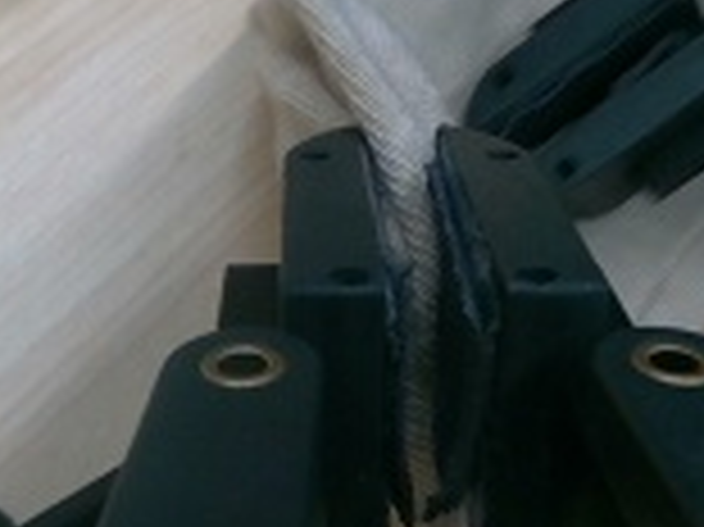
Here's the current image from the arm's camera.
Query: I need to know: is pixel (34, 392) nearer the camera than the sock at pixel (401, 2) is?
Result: Yes
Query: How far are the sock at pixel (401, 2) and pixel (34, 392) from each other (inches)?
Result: Roughly 3.3 inches
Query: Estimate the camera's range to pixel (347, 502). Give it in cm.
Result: Roughly 8.4 centimetres
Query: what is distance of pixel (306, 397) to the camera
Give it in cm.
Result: Roughly 7.0 centimetres
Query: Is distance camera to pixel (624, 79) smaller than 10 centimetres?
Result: No
